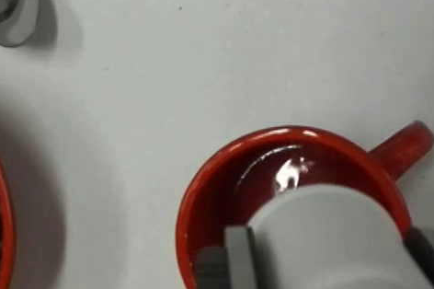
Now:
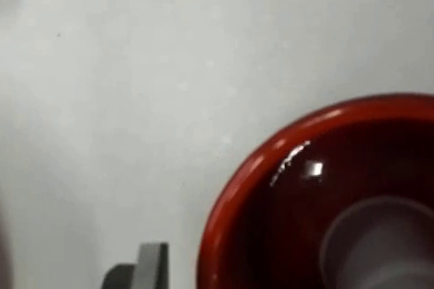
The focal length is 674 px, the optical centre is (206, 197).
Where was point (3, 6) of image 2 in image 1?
[70, 49]
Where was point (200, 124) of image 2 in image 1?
[198, 132]
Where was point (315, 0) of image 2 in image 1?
[277, 51]
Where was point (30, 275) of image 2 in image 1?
[77, 234]
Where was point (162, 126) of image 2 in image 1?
[172, 132]
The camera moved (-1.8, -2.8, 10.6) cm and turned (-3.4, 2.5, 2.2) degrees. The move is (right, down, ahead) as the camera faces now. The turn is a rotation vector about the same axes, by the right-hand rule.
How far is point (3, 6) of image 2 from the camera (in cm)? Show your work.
Match in image 1: (70, 49)
Lens distortion: small
Without the rotation = (70, 49) rotated by (3.4, -2.5, -2.2) degrees = (30, 11)
Disparity in x = 30 − 3 = 27 px
Pixels from centre = 30 − 206 = -176 px
Depth = (focal length × move right − pixels from centre × move ahead) / disparity = (674 × (-1.8) − (-176) × 10.6) / 27 = (-1213.2 − (-1865.6)) / 27 = 652.4 / 27 = 24.2 cm
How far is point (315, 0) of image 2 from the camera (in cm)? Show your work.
Match in image 1: (277, 51)
Lens distortion: small
Without the rotation = (277, 51) rotated by (3.4, -2.5, -2.2) degrees = (242, 7)
Disparity in x = 242 − 315 = -73 px
Pixels from centre = 242 − 206 = 36 px
Depth = (focal length × move right − pixels from centre × move ahead) / disparity = (674 × (-1.8) − 36 × 10.6) / (-73) = (-1213.2 − 381.6) / (-73) = -1594.8 / (-73) = 21.8 cm
